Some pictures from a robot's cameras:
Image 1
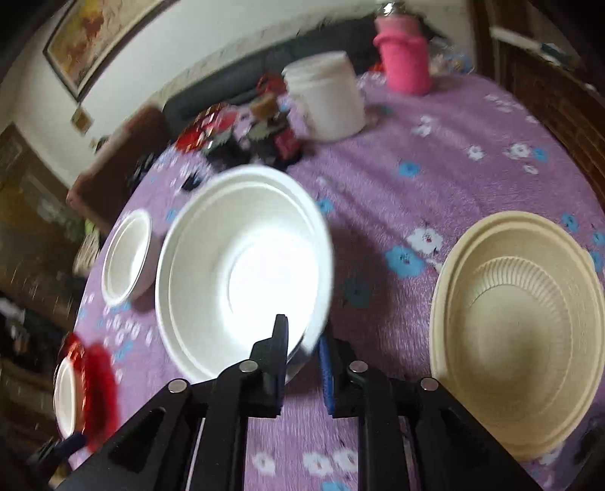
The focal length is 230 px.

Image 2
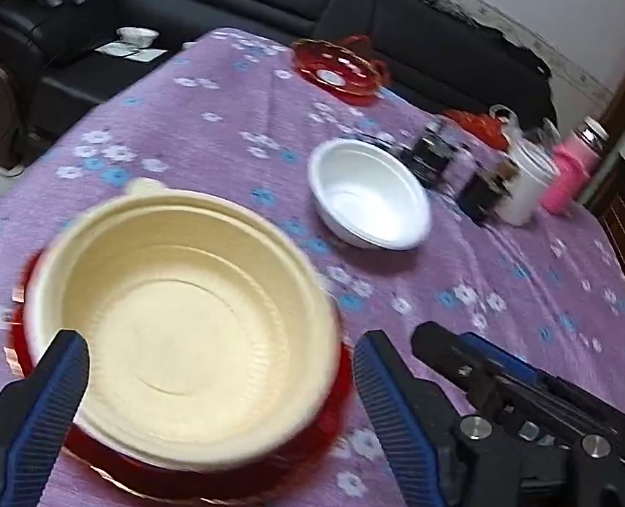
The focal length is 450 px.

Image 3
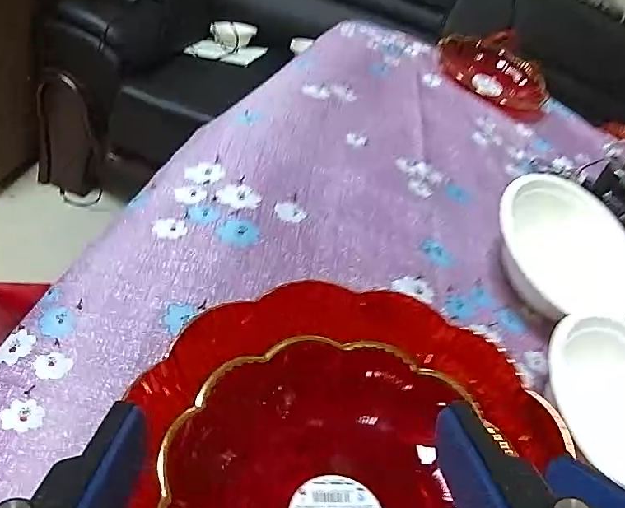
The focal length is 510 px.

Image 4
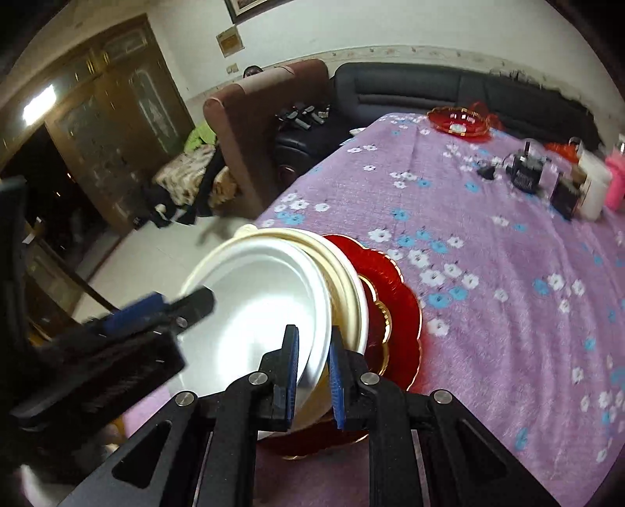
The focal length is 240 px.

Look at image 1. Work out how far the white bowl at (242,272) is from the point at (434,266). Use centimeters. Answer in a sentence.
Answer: Measured in 3D, the distance from the white bowl at (242,272) to the point at (434,266) is 15.3 cm.
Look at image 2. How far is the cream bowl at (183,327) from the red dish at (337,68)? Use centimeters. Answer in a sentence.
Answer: The red dish at (337,68) lies at a distance from the cream bowl at (183,327) of about 64.2 cm.
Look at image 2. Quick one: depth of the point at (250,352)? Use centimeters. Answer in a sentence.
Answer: The picture puts the point at (250,352) at a depth of 24.6 cm.
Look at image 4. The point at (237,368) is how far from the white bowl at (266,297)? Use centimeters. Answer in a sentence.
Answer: Taking depth into account, the white bowl at (266,297) and the point at (237,368) are 5.9 cm apart.
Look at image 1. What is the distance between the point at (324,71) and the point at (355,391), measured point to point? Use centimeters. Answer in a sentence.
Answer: The Euclidean distance from the point at (324,71) to the point at (355,391) measures 28.7 cm.
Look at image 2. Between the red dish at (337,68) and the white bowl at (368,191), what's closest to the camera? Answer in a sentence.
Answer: Of the red dish at (337,68) and the white bowl at (368,191), the lower depth value goes to the white bowl.
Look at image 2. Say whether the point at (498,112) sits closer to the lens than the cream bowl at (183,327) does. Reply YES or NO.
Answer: NO
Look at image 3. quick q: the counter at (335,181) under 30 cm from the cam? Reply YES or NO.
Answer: NO
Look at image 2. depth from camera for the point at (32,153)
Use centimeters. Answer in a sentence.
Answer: The point at (32,153) appears at a camera distance of 116.8 cm.
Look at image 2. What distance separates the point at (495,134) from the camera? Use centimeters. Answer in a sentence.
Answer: Looking through the camera, the point at (495,134) is about 124.5 cm away.
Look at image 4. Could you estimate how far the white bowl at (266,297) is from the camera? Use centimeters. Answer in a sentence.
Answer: Measured from the camera, the white bowl at (266,297) is 17.6 cm away.
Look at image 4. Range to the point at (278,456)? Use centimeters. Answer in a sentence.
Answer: Judging by eye, the point at (278,456) is 12.3 cm from the camera.
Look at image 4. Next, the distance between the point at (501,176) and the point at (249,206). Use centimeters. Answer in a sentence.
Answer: The estimated distance from the point at (249,206) to the point at (501,176) is 144.3 cm.
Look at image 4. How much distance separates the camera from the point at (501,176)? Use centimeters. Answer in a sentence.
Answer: The distance from the camera to the point at (501,176) is 30.0 cm.
